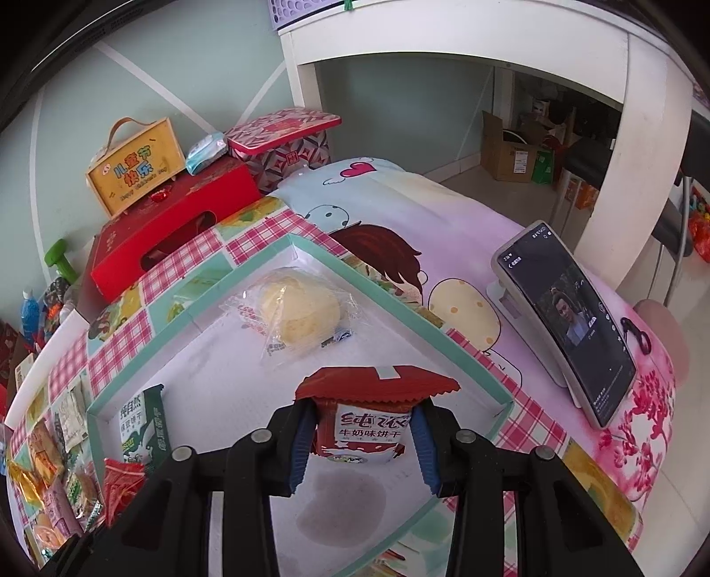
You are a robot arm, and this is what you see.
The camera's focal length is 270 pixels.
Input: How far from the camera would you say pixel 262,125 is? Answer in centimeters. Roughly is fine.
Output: ~43 centimeters.
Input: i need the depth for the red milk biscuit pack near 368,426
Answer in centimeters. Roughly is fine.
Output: ~11 centimeters.
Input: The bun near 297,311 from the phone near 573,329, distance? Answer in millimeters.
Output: ~193 millimeters.
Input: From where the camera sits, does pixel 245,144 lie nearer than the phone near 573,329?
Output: No.
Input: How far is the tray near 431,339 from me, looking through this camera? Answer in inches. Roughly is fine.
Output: ~7 inches.
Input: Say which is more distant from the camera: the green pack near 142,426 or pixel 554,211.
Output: Pixel 554,211.
